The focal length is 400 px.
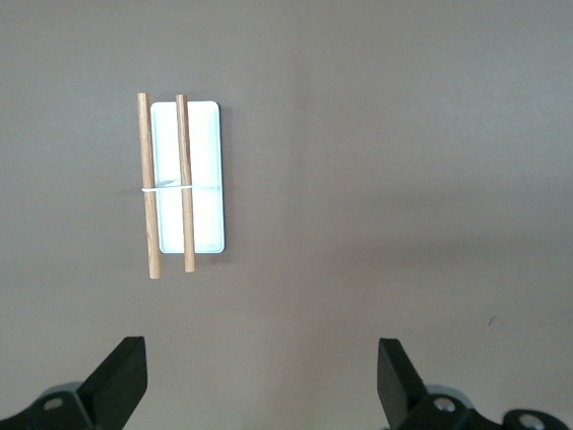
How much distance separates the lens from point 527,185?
62.4 centimetres

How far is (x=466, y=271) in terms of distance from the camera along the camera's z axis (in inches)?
25.54

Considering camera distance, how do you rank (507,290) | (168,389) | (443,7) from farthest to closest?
(168,389), (507,290), (443,7)

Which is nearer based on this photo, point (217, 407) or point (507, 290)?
point (507, 290)

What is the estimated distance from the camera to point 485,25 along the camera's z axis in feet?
1.925

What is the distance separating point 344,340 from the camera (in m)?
0.673

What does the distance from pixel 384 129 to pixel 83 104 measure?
1.562 ft

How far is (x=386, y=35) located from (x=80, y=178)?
0.533 meters

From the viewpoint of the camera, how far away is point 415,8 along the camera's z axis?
585 millimetres

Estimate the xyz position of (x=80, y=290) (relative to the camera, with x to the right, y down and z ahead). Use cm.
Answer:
(-35.1, 12.8, 66.8)

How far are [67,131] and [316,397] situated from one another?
61.2cm

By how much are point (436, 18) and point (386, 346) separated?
0.590m

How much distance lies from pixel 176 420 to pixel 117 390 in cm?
67.2

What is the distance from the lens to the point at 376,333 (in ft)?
2.197

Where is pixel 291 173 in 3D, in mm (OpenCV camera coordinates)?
(7, -67, 629)

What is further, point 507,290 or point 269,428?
point 269,428

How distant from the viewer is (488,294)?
65.4 cm

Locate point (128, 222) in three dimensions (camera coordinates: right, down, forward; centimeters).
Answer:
(-26.0, 1.2, 64.7)

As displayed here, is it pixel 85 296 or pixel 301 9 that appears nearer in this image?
pixel 301 9

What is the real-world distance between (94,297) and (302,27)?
0.556 m

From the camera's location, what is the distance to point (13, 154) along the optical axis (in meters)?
0.633

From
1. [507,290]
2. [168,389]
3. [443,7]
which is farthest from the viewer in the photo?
[168,389]

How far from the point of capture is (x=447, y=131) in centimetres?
61.3
